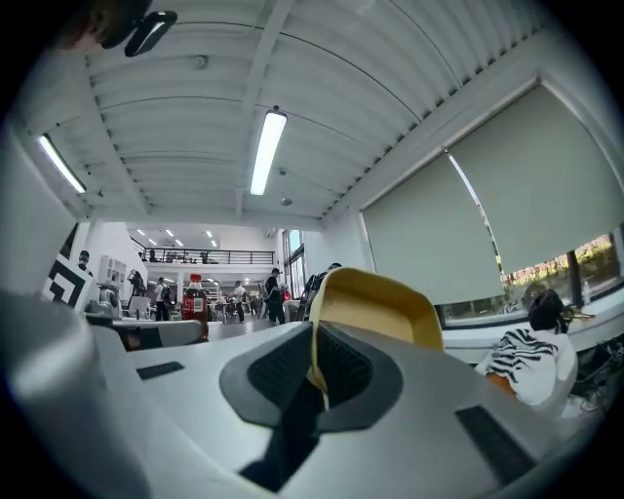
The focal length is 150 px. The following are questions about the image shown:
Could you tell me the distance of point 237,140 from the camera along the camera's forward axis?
4.423 ft

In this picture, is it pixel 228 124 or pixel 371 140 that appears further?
pixel 371 140

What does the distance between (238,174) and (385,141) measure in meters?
2.026

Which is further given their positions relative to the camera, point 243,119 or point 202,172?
point 202,172

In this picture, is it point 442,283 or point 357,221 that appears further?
point 357,221

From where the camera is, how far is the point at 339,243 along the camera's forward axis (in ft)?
9.683

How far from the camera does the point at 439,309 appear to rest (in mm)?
1500

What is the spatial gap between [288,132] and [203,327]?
6.192ft

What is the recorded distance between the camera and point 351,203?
2567 mm

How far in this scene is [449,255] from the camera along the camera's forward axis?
1328mm

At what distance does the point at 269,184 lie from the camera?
2171 mm

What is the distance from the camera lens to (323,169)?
2019 millimetres

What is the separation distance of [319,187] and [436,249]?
1973 millimetres

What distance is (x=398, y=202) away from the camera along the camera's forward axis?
75.80 inches

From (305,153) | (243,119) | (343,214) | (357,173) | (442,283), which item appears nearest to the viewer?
(243,119)

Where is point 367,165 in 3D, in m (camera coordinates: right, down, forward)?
(0.803, -1.284, 1.994)

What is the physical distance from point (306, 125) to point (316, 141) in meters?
0.257

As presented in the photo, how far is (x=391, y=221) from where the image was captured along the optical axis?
2.041 metres

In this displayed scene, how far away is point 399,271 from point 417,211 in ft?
2.862

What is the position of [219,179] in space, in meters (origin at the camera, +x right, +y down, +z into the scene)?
(-1.397, -1.030, 1.842)

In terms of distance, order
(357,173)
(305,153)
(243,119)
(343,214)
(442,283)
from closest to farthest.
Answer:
(243,119)
(442,283)
(305,153)
(357,173)
(343,214)

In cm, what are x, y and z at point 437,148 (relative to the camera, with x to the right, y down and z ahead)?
(147.9, -121.4, 125.1)

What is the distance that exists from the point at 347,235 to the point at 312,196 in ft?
3.219
